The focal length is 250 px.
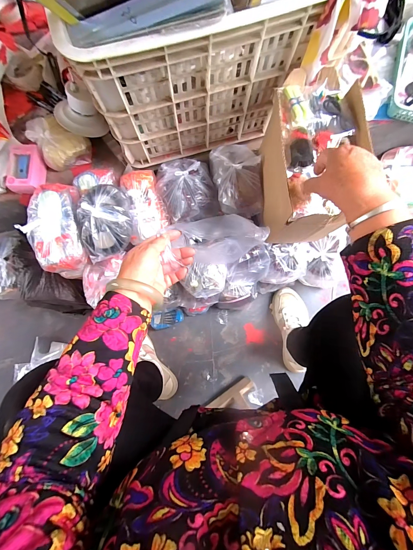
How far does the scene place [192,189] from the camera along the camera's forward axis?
57.7 cm

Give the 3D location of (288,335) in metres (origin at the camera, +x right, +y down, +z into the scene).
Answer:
(0.226, 0.167, 0.693)

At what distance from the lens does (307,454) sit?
20.8cm

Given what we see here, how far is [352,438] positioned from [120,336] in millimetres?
248

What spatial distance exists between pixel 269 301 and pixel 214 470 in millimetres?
601

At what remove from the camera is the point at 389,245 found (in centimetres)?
26.0

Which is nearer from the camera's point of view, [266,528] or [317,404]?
[266,528]

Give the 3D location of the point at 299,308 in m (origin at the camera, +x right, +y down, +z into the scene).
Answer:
(0.269, 0.097, 0.727)

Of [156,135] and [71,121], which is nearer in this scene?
[156,135]

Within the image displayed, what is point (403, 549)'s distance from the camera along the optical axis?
0.138 metres

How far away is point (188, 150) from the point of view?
626 mm

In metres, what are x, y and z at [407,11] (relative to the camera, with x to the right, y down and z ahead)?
(0.549, -0.722, 0.687)

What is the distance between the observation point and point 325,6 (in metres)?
0.359

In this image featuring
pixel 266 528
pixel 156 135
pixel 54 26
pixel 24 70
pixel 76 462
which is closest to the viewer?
pixel 266 528

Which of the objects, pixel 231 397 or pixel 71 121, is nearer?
pixel 71 121

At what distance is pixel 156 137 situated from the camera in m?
0.547

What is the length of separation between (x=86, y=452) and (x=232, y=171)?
1.825 ft

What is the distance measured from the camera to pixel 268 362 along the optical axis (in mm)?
752

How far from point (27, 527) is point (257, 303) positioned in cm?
65.9

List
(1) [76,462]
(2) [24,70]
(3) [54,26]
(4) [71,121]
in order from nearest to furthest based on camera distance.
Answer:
(1) [76,462]
(3) [54,26]
(4) [71,121]
(2) [24,70]

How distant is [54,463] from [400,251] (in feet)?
1.309

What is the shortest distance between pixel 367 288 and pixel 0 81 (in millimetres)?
954

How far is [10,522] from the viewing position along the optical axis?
0.654ft
